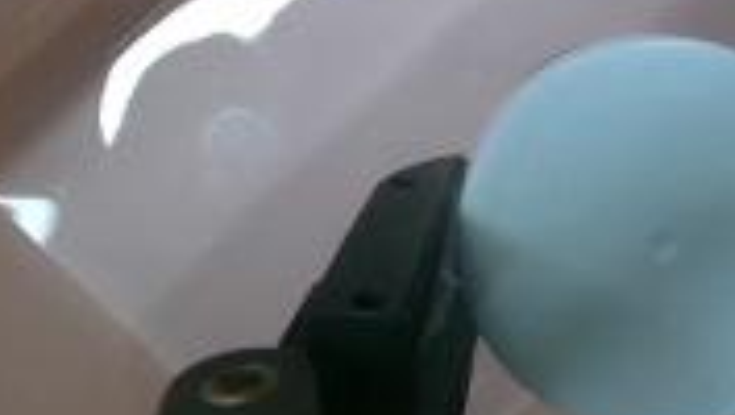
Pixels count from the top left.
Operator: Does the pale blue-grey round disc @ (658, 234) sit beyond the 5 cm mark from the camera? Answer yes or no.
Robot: yes
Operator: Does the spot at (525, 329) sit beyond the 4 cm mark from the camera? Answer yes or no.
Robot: yes
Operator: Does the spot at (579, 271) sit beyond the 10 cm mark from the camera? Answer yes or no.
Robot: no
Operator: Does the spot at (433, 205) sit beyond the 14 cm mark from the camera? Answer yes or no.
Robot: no
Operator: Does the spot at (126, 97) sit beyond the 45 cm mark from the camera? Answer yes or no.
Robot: no
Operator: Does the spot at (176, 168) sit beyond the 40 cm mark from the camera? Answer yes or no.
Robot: no
